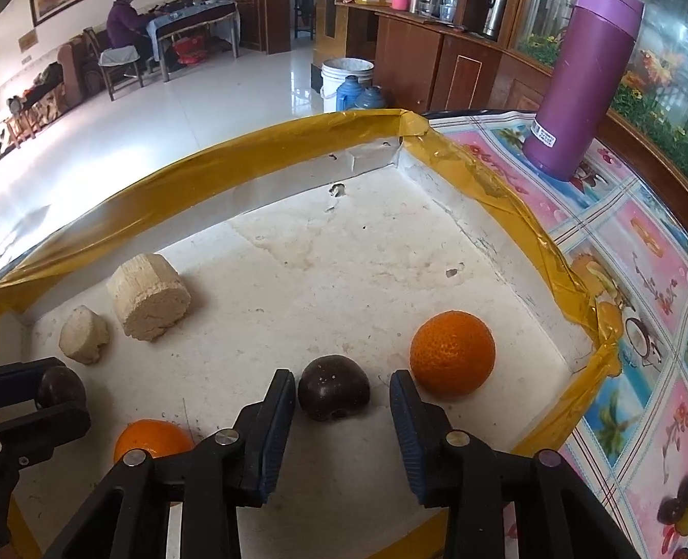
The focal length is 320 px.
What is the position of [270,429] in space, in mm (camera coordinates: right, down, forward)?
(-21, 43, 81)

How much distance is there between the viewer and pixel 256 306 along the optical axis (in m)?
0.147

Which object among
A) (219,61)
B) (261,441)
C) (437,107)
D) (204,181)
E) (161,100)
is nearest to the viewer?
(261,441)

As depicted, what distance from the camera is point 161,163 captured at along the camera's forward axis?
4.928 feet

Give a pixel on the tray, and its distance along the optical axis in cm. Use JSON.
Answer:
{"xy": [291, 134], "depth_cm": 15.9}

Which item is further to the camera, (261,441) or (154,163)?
(154,163)

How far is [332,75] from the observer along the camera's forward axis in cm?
144.5

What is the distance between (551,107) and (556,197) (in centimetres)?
8.8

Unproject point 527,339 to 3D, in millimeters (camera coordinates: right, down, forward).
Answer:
(95, 30, 141)

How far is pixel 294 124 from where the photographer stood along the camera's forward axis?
0.158 m

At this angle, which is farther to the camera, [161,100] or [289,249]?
[161,100]

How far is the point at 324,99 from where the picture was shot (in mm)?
1625

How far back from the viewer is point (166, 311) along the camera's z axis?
127 mm

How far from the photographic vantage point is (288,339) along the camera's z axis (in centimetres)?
13.9

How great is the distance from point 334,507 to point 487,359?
8.3cm

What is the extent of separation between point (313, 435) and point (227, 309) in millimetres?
73

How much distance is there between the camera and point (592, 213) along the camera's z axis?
0.728 ft

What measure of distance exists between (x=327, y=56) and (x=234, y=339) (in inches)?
87.23
